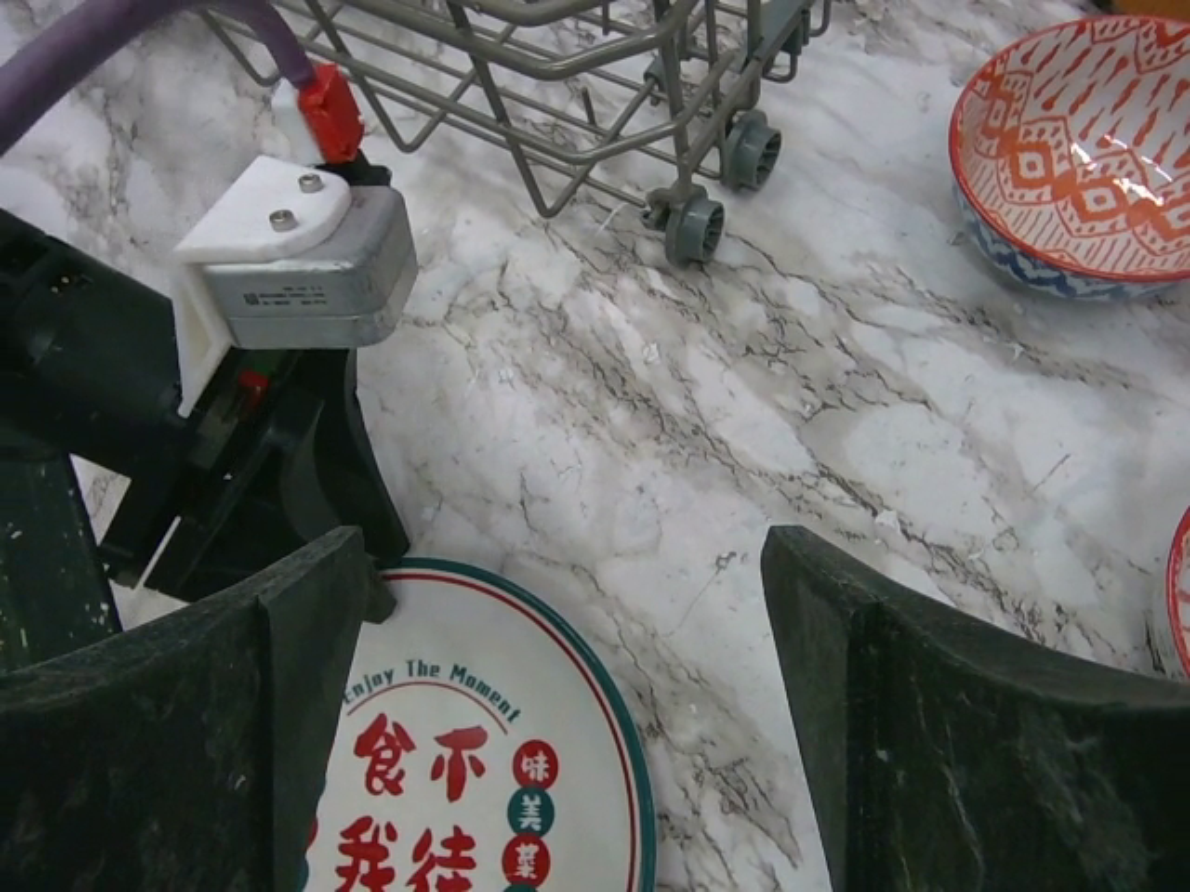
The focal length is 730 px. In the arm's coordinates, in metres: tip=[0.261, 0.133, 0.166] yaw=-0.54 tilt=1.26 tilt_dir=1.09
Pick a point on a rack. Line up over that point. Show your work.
Rack: at (476, 56)
Where the gripper would land: (648, 636)
Gap right in the image ≈ -0.035 m
Gap up in the image ≈ 0.169 m
Image right, in the arm's axes = (cos(yaw), sin(yaw)) = (cos(-0.54), sin(-0.54)) = (0.858, -0.514)
Image up, in the arm's axes = (-sin(yaw), cos(yaw)) = (0.514, 0.858)
Move = gap right × image right + gap up × image up = -0.035 × (0.858, -0.514) + 0.169 × (0.514, 0.858) = (0.057, 0.163) m
Target = tip + move = (0.261, 0.133) + (0.057, 0.163) = (0.318, 0.296) m
Length of the move = √(0.057² + 0.163²) = 0.173 m
Lined up before moving (within 0.02 m)? 0.173 ≥ 0.02, so no
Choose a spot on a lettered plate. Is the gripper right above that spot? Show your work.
Lettered plate: at (486, 772)
Where the gripper would land: (648, 636)
Gap right in the image ≈ -0.065 m
Gap up in the image ≈ -0.049 m
Image right, in the arm's axes = (cos(yaw), sin(yaw)) = (cos(-0.54), sin(-0.54)) = (0.858, -0.514)
Image up, in the arm's axes = (-sin(yaw), cos(yaw)) = (0.514, 0.858)
Move = gap right × image right + gap up × image up = -0.065 × (0.858, -0.514) + (-0.049) × (0.514, 0.858) = (-0.081, -0.009) m
Target = tip + move = (0.261, 0.133) + (-0.081, -0.009) = (0.180, 0.124) m
Length of the move = √((-0.081)² + (-0.009)²) = 0.081 m
Lined up (within 0.02 m)? 0.081 ≥ 0.02, so no
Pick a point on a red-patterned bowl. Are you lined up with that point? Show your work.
Red-patterned bowl: at (1071, 125)
Where the gripper would land: (648, 636)
Gap right in the image ≈ 0.191 m
Gap up in the image ≈ 0.200 m
Image right, in the arm's axes = (cos(yaw), sin(yaw)) = (cos(-0.54), sin(-0.54)) = (0.858, -0.514)
Image up, in the arm's axes = (-sin(yaw), cos(yaw)) = (0.514, 0.858)
Move = gap right × image right + gap up × image up = 0.191 × (0.858, -0.514) + 0.200 × (0.514, 0.858) = (0.267, 0.073) m
Target = tip + move = (0.261, 0.133) + (0.267, 0.073) = (0.528, 0.206) m
Length of the move = √(0.267² + 0.073²) = 0.277 m
Lined up (within 0.02 m)? 0.277 ≥ 0.02, so no
